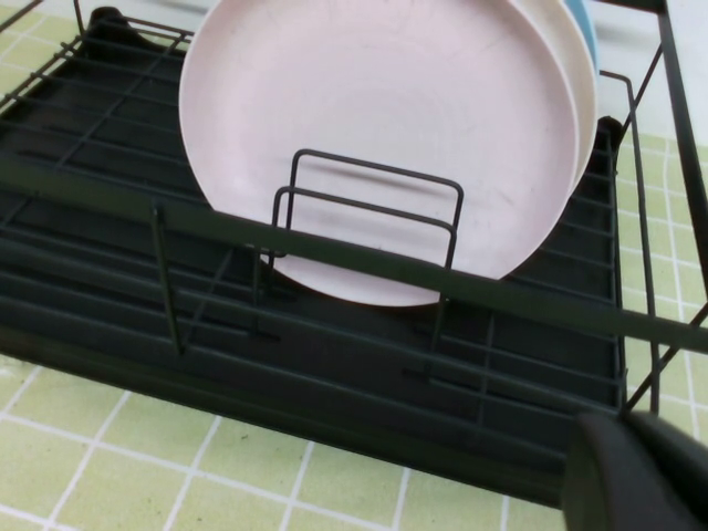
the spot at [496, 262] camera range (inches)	14.1
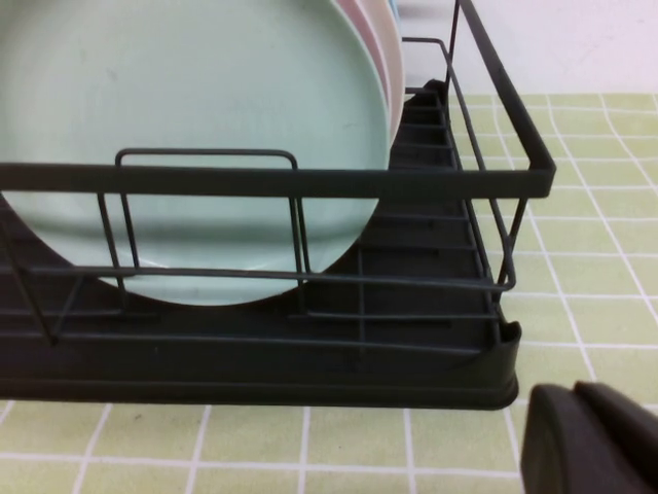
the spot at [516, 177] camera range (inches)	9.6
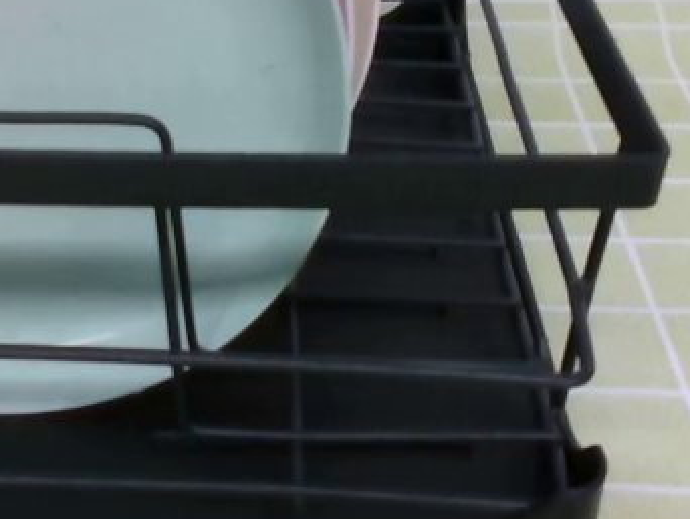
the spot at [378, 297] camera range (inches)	15.7
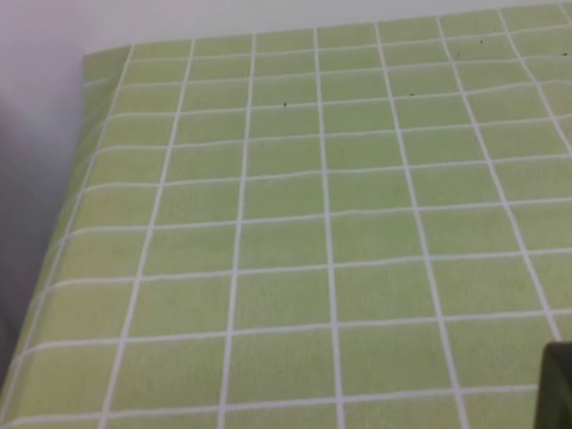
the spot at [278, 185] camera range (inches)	16.5
